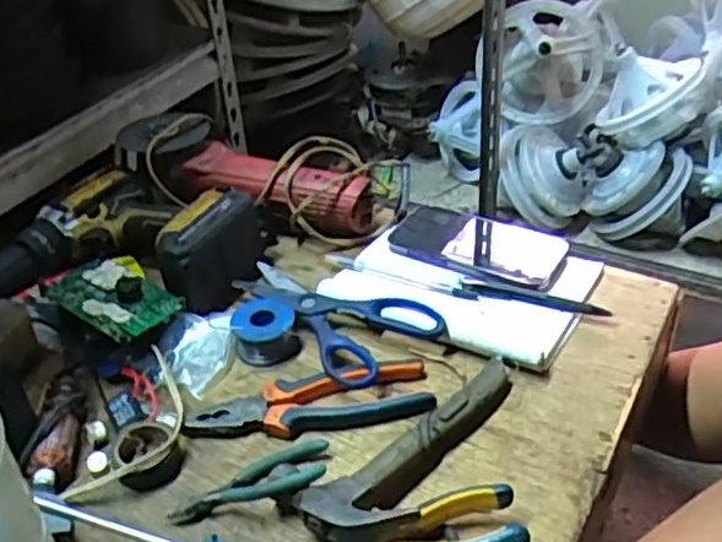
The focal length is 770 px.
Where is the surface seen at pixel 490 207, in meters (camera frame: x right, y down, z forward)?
(0.179, -0.087, 1.056)

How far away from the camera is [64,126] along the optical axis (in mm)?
816

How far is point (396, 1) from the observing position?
1035 millimetres

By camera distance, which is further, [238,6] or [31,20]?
[238,6]

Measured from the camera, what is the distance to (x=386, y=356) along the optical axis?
65.4 centimetres

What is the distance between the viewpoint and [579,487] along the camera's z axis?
532 mm

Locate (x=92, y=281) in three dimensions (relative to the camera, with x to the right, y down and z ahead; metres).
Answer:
(-0.235, 0.009, 0.676)

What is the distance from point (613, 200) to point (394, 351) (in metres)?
0.46

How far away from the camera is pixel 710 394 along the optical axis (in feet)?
2.13

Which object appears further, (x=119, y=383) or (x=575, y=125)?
(x=575, y=125)

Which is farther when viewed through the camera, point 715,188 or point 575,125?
point 575,125

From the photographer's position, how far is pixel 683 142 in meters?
1.01

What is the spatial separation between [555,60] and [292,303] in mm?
546

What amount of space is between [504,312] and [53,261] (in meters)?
0.44

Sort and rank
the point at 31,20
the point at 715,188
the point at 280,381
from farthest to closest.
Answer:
the point at 715,188
the point at 31,20
the point at 280,381

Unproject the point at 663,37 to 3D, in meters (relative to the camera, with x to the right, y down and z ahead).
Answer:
(0.425, -0.327, 1.070)

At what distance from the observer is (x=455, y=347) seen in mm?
641

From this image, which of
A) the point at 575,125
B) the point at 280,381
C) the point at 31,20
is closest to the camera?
the point at 280,381

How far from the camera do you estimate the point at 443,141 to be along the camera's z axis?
1.11 metres

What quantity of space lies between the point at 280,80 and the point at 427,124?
9.14 inches

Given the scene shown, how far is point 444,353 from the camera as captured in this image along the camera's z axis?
639mm

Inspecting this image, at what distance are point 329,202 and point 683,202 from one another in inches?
20.79

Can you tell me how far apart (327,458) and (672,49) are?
33.08 inches
